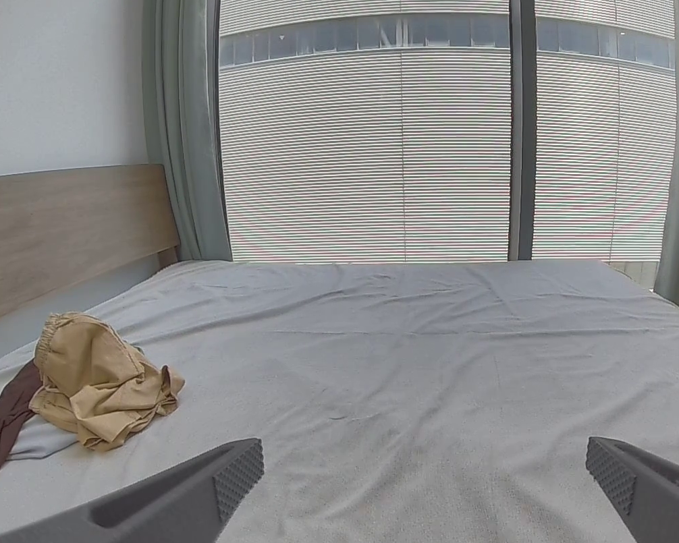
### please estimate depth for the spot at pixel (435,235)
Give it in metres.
1.55 metres

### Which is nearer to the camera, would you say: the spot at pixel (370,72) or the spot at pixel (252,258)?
The spot at pixel (370,72)

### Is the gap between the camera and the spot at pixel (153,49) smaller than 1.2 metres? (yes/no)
No

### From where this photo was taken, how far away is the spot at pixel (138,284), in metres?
1.46 metres

